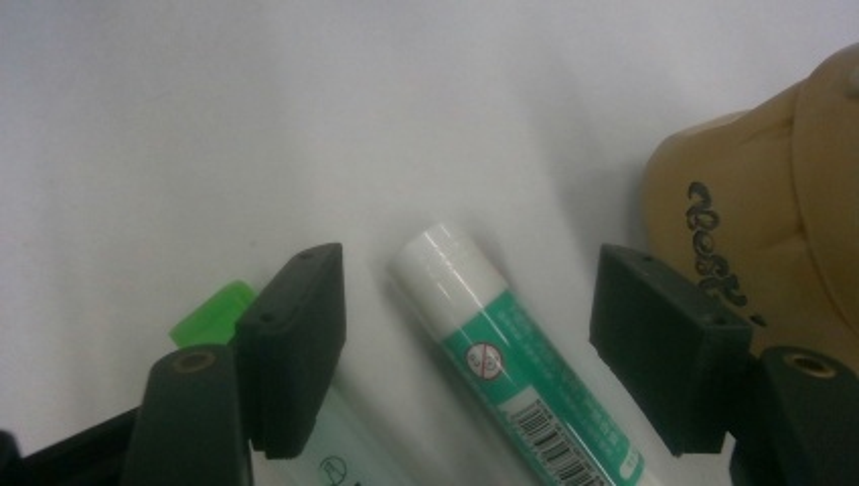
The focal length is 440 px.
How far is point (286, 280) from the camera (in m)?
0.082
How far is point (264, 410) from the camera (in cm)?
6.7
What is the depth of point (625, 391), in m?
0.137
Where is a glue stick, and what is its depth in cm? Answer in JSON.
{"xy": [505, 359], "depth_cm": 11.2}
